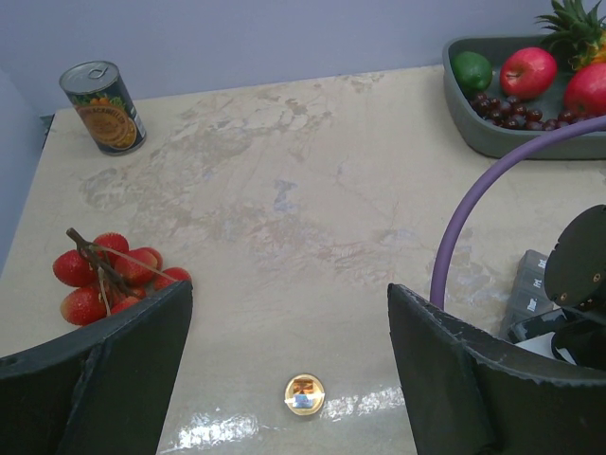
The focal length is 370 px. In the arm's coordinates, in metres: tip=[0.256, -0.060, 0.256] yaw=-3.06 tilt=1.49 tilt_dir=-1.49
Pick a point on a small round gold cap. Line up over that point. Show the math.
Small round gold cap: pixel (304, 395)
Spot straight below the gripper: (306, 412)
Gap right in the image ≈ -0.002 m
Gap up in the image ≈ 0.013 m
Image right, in the arm's axes = (cos(yaw), sin(yaw)) = (cos(-3.06), sin(-3.06)) = (-0.997, -0.082)
Image up, in the arm's axes = (-sin(yaw), cos(yaw)) = (0.082, -0.997)
Move = gap right × image right + gap up × image up = -0.002 × (-0.997, -0.082) + 0.013 × (0.082, -0.997) = (0.003, -0.013) m
Target = tip + move = (0.256, -0.060) + (0.003, -0.013) = (0.259, -0.073) m
Distance to move = √(0.003² + (-0.013)²) = 0.013 m
Lined up already (within 0.02 m)? 0.013 < 0.02, so yes
